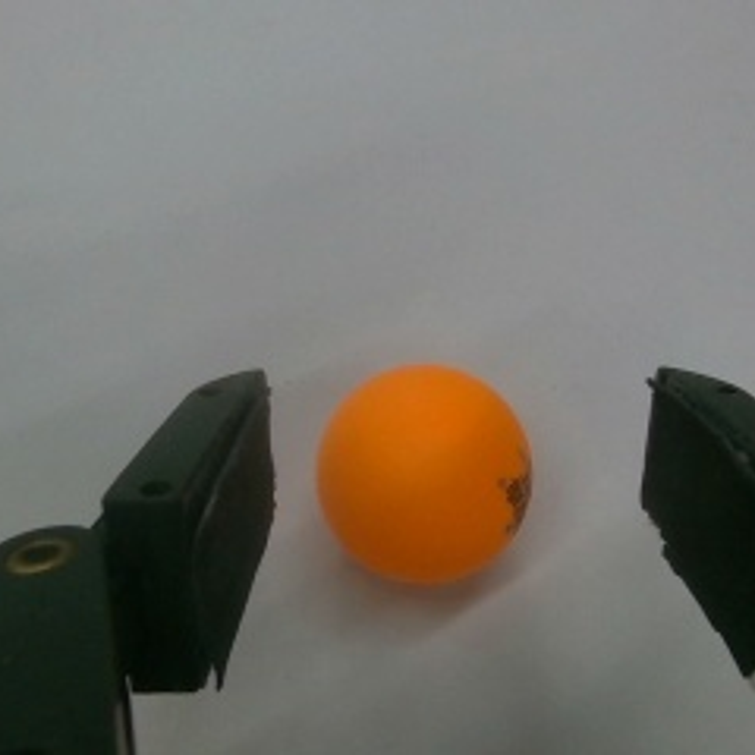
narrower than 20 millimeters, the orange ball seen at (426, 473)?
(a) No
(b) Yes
a

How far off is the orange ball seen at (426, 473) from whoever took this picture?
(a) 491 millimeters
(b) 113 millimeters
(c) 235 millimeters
b

